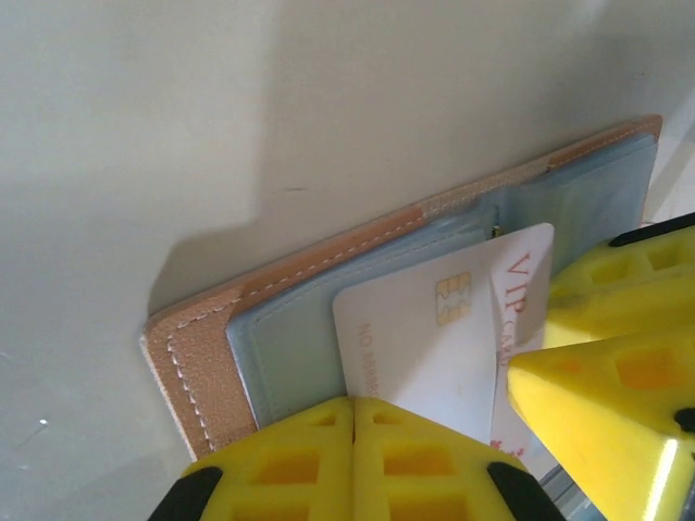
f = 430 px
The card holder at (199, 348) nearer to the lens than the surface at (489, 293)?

yes

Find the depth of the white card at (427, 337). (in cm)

approx. 9.2 centimetres

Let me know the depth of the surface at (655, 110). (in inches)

approx. 5.3 inches

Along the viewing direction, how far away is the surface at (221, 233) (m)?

approx. 0.067 metres

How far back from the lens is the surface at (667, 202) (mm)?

approx. 169 millimetres

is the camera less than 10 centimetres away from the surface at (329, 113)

yes

